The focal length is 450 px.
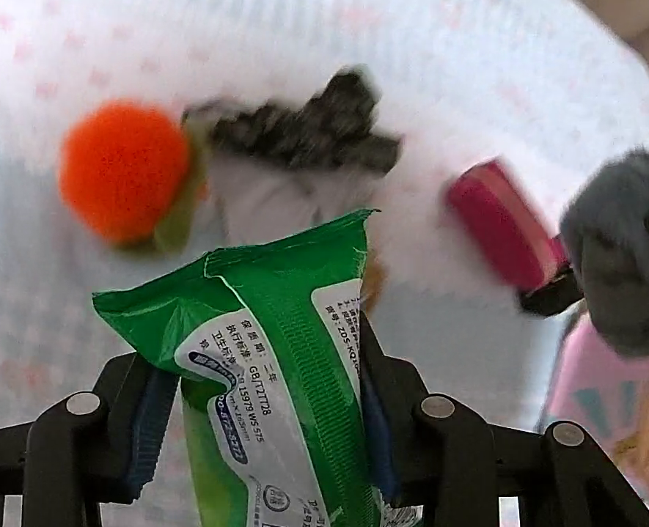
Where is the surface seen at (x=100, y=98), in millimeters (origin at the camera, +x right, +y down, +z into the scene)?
(-144, -106, 253)

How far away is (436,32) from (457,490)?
0.467m

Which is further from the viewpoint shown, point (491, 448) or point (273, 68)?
point (273, 68)

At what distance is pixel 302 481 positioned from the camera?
0.287 feet

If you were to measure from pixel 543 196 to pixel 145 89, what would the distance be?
373 millimetres

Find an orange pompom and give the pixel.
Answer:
(123, 169)

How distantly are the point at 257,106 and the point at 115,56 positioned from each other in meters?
0.109

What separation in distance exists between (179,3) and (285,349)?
1.074 ft

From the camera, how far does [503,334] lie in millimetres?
333

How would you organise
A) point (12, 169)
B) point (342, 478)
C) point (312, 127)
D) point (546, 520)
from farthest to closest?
point (312, 127) → point (12, 169) → point (342, 478) → point (546, 520)

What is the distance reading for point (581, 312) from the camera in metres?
0.390

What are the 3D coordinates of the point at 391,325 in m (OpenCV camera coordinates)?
(0.044, 0.040, 0.292)

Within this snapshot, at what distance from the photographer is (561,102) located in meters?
0.492

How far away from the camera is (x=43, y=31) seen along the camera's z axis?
24.8cm

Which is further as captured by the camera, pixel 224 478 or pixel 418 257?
pixel 418 257

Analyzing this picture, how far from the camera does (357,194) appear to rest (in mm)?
311

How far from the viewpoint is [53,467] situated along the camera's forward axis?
59mm

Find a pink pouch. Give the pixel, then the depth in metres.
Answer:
(504,220), 0.323 metres

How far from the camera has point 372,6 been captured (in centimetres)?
39.9
